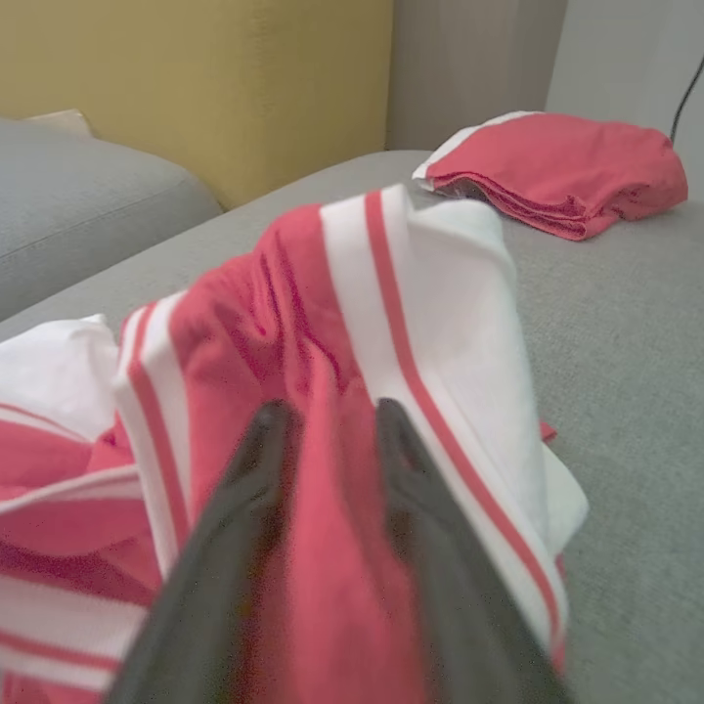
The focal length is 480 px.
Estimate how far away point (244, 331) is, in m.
0.104
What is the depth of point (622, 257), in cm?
36.3
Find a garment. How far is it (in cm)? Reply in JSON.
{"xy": [574, 172], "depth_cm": 35.6}
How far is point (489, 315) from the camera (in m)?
0.110
